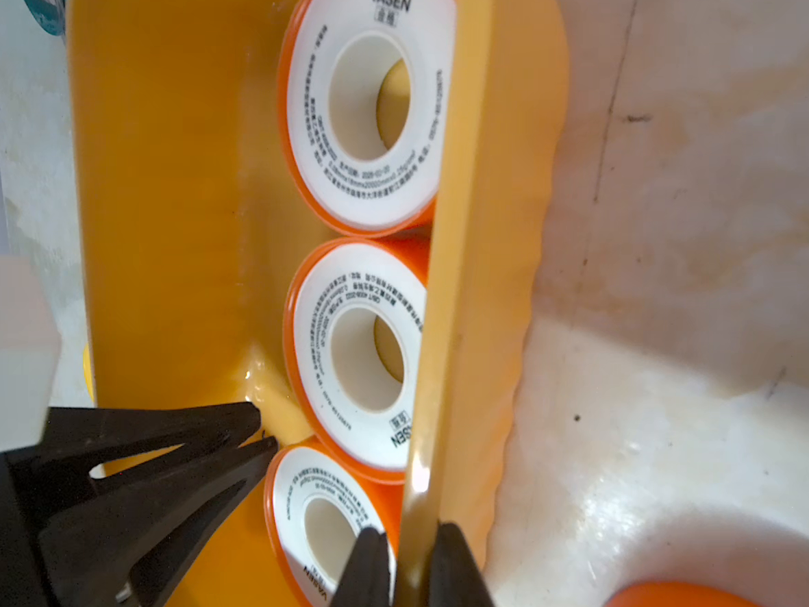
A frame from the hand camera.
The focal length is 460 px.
Does the end effector need a leftward or rightward shift to align with the orange-and-white roll @ (353, 330)?
left
Is the orange roll @ (321, 504) leftward or rightward of the gripper?
left
Moving forward 0.1 metres along where it's aimed, does the hand stay short of the orange roll @ (321, 504)? True or false?
false
How far is the orange-and-white roll @ (353, 330) from the tool's pointing line, up or down, in the wrist camera image?
0.007 metres up
Going 0.1 metres along the direction the fingers point: short of the orange-and-white roll @ (353, 330) still? True or false?
false
